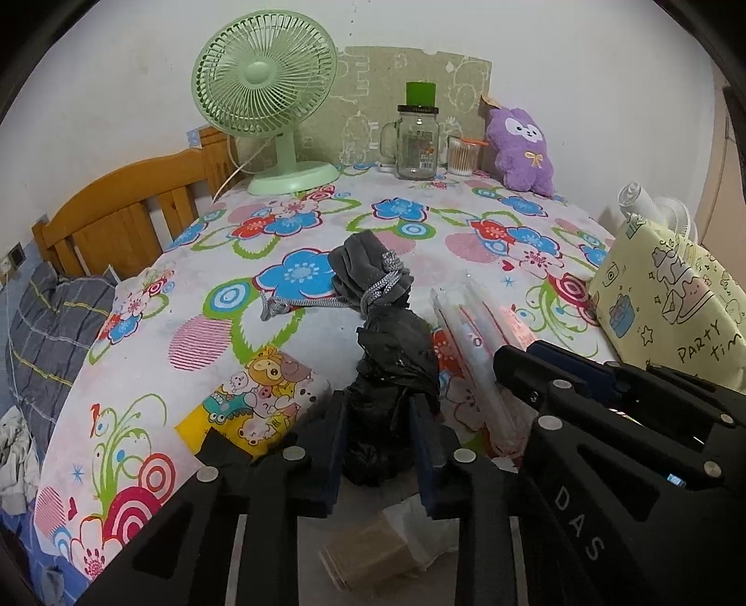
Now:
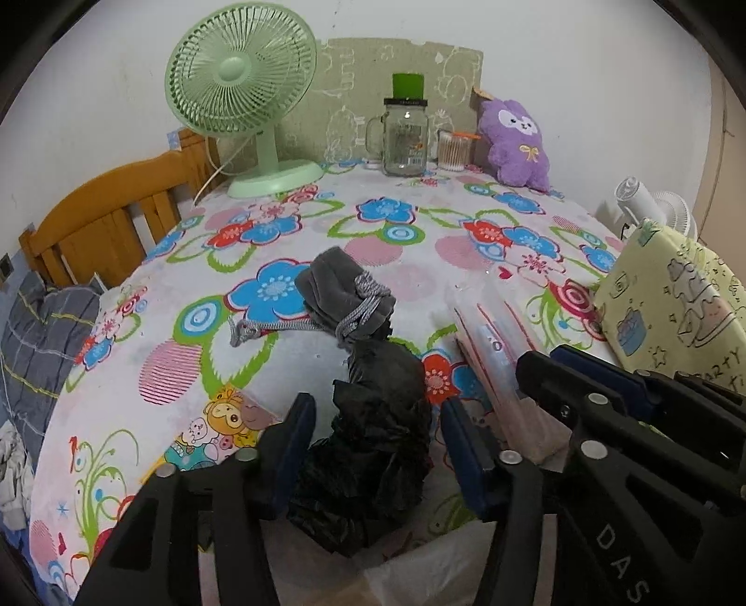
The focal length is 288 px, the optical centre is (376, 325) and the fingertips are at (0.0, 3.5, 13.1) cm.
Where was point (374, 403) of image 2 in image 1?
[392, 347]
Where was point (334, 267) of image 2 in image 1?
[364, 243]
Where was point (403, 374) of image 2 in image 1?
[417, 335]
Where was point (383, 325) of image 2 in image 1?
[403, 296]
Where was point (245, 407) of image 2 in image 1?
[284, 363]
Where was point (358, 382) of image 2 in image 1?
[379, 332]
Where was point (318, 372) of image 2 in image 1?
[342, 341]
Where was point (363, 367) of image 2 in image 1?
[381, 324]
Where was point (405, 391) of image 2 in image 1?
[419, 344]
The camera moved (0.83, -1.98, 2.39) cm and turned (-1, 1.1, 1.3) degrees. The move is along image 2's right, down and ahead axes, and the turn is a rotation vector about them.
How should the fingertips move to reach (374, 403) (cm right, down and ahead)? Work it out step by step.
In image 1: (392, 347)
Lens distortion: small
With the camera's turn undone = (392, 347) rotated by (1, -1.1, -1.3) degrees = (387, 342)
Parallax in y = 342 - 403 = -61 px
Pixels from centre = 342 - 325 = 17 px
Depth = (focal length · move down - pixels from centre · move ahead) / parallax = (288 · (-1.98) - 17 · 2.39) / (-61) = (-570.24 - 40.63) / (-61) = -610.87 / (-61) = 10.0 cm
Right of the camera = (x - centre x) · depth / focal length = (374 - 376) · 10.0 / 288 = -0.1 cm
Down from the camera = (y - centre y) · depth / focal length = (403 - 325) · 10.0 / 288 = 2.7 cm
Offset = (right, down, depth) - fingertips = (-0.1, 2.7, 10.0) - (0.0, 3.5, 13.1) = (-0.1, -0.8, -3.1) cm
Between the fingers? maybe
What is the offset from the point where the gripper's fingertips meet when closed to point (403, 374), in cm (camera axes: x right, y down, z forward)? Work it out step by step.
In image 1: (417, 335)
Lens distortion: small
With the camera's turn undone = (417, 335) rotated by (1, -1.1, -1.3) degrees = (412, 329)
Parallax in y = 329 - 374 = -45 px
Pixels from centre = 329 - 325 = 4 px
Depth = (focal length · move down - pixels from centre · move ahead) / parallax = (288 · (-1.98) - 4 · 2.39) / (-45) = (-570.24 - 9.56) / (-45) = -579.8 / (-45) = 12.9 cm
Right of the camera = (x - centre x) · depth / focal length = (403 - 376) · 12.9 / 288 = 1.2 cm
Down from the camera = (y - centre y) · depth / focal length = (374 - 325) · 12.9 / 288 = 2.2 cm
Offset = (right, down, depth) - fingertips = (1.2, 2.2, 12.9) - (0.0, 3.5, 13.1) = (1.2, -1.3, -0.2) cm
Between the fingers? maybe
